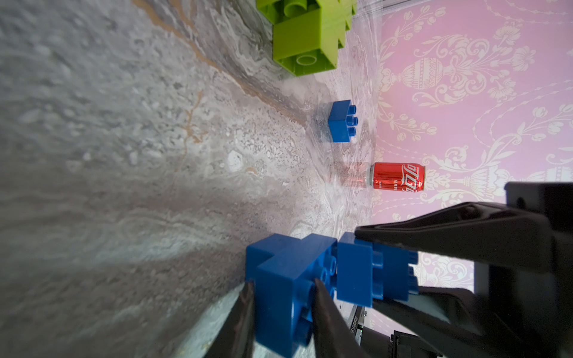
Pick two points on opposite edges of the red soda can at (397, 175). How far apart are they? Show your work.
True size ≈ 6.3 cm
Endpoints: (397, 163), (397, 190)
Apparent size = 190 - 163 = 27 px
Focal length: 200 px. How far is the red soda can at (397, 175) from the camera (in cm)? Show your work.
Depth = focal length × true size / apparent size = 200 × 6.3 / 27 = 46.7 cm
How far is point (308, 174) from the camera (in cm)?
18.3
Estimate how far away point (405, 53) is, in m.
0.590
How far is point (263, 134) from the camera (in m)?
0.121
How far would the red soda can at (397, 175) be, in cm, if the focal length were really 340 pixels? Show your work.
Depth = focal length × true size / apparent size = 340 × 6.3 / 27 = 79.3 cm
